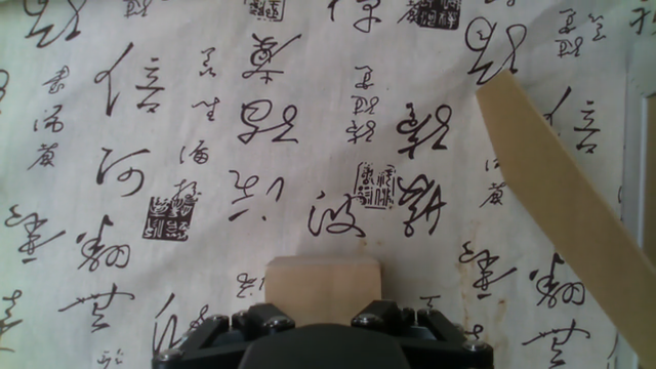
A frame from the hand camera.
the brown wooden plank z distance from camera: 0.27 m
